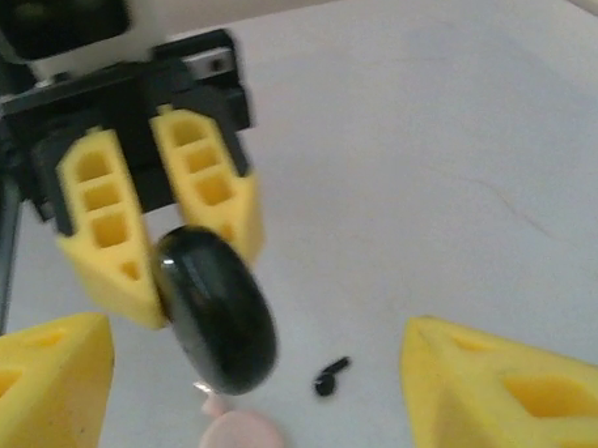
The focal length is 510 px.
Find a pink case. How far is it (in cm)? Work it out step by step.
Location: (242, 446)
Opposite edges: (206, 430), (279, 430)
Apparent size = 279 - 206 = 73 px
Physical size ≈ 4.4 cm
Distance = focal length · physical size / apparent size = 510 · 4.4 / 73 = 30.7 cm
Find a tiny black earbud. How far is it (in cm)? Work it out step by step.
Location: (330, 375)
Opposite edges: (319, 396), (340, 357)
Apparent size = √((340 - 319)² + (396 - 357)²) = 44 px
Physical size ≈ 2.8 cm
Distance = focal length · physical size / apparent size = 510 · 2.8 / 44 = 32.5 cm
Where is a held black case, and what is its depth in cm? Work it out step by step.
Location: (216, 310)
Opposite edges: (176, 229), (255, 386)
Apparent size = √((255 - 176)² + (386 - 229)²) = 176 px
Physical size ≈ 4.6 cm
Distance = focal length · physical size / apparent size = 510 · 4.6 / 176 = 13.3 cm
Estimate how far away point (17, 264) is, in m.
0.430
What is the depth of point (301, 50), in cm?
65.0
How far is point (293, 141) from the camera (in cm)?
51.4
